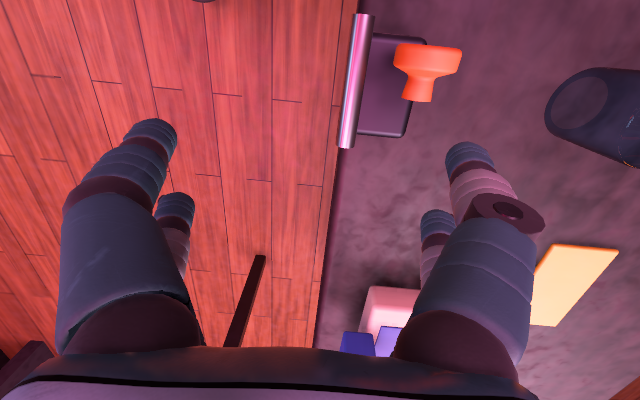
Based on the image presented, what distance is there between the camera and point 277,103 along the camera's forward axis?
108.4 cm

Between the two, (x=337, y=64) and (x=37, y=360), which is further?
(x=37, y=360)

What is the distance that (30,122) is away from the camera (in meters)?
1.162

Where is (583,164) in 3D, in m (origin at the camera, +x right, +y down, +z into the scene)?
(0.331, -0.045, 0.337)

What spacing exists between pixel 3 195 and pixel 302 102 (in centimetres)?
160.3

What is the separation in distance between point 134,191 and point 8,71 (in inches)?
63.91

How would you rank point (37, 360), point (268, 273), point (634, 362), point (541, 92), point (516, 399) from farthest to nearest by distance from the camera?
1. point (37, 360)
2. point (268, 273)
3. point (634, 362)
4. point (541, 92)
5. point (516, 399)

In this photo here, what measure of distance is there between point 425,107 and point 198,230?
138.1cm

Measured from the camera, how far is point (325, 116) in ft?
3.618

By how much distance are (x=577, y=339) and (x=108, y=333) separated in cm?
74.5

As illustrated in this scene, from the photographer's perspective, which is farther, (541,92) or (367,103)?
(541,92)

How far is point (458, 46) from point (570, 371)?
27.86 inches

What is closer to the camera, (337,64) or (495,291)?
(495,291)

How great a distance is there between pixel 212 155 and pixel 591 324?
1288 millimetres

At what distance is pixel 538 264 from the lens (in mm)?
417

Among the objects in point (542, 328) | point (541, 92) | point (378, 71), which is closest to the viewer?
point (378, 71)

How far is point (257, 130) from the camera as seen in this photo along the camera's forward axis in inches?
44.99

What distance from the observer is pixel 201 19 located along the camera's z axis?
37.39 inches

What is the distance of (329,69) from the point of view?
1.015 meters

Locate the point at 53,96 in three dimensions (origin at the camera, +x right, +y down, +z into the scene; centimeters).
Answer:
(-109.6, -42.6, 110.3)

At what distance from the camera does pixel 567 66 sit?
284mm

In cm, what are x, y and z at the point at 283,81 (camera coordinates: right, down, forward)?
(-14.2, -46.0, 104.2)

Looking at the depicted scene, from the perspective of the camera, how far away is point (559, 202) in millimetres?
365
